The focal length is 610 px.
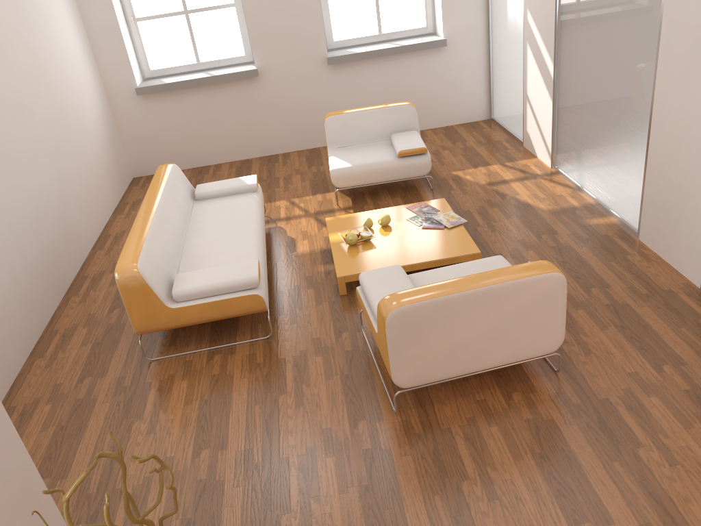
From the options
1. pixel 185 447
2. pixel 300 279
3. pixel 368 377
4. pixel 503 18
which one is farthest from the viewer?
pixel 503 18

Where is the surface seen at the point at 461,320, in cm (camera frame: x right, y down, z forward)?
(53, 27, 288)

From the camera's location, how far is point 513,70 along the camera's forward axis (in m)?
6.27

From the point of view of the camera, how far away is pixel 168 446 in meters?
3.11

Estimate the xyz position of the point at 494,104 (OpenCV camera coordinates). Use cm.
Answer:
(167, -184, 705)

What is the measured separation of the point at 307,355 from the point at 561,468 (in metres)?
1.57

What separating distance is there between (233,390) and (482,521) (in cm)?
157

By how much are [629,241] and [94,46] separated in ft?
18.2

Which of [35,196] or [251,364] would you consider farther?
[35,196]

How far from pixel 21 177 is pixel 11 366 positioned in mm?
1395

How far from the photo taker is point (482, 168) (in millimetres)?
5904

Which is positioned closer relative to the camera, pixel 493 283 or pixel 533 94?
pixel 493 283

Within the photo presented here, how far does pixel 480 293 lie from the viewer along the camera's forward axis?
2.83 meters

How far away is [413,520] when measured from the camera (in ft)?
8.32

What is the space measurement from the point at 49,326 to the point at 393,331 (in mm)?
2801

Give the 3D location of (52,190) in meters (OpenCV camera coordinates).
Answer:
(-2.38, -0.58, 4.84)

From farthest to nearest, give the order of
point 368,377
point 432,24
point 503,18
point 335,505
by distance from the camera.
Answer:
point 432,24 > point 503,18 > point 368,377 > point 335,505

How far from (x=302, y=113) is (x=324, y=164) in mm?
789

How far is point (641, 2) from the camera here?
3.82 m

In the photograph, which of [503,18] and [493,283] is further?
[503,18]

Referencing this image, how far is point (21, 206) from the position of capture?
429cm

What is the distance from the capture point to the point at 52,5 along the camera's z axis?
217 inches

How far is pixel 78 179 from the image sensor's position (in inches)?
213
